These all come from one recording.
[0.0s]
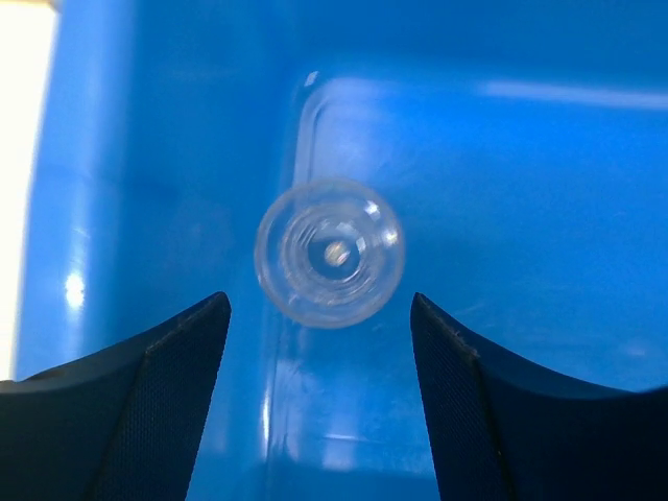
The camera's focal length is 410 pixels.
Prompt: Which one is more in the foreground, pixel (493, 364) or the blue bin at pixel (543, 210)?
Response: When pixel (493, 364) and the blue bin at pixel (543, 210) are compared by distance to the camera, the closer is pixel (493, 364).

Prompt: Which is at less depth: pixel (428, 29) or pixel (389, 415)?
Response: Between pixel (428, 29) and pixel (389, 415), the lens is nearest to pixel (428, 29).

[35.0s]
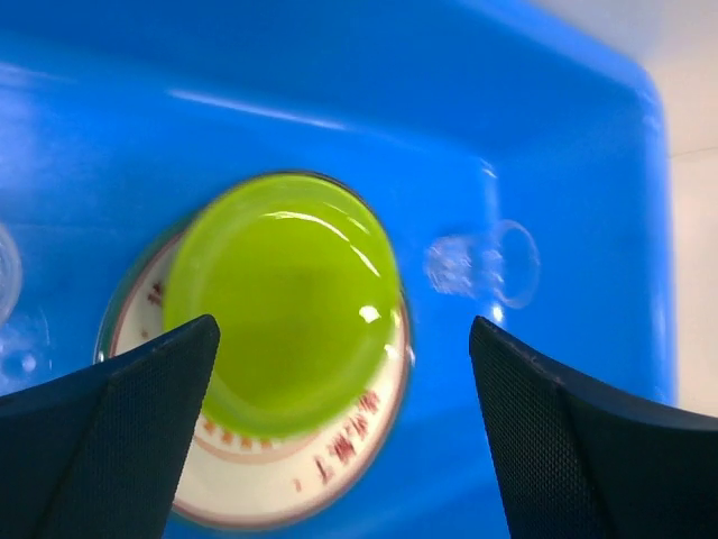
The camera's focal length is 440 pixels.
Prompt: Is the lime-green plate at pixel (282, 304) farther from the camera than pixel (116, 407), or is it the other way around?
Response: Of the pair the lime-green plate at pixel (282, 304) and pixel (116, 407), the one farther out is the lime-green plate at pixel (282, 304).

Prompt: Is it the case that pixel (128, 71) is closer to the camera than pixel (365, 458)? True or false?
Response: true

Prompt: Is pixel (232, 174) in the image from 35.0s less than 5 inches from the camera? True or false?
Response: false

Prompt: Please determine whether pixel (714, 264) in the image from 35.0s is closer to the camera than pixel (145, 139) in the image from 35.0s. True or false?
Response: false

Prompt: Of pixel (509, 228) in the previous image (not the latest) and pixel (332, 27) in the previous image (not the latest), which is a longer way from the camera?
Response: Of pixel (509, 228) in the previous image (not the latest) and pixel (332, 27) in the previous image (not the latest), the one sitting further away is pixel (509, 228) in the previous image (not the latest).

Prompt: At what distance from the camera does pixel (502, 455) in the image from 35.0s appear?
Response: Looking through the camera, pixel (502, 455) in the image from 35.0s is about 4.4 inches away.

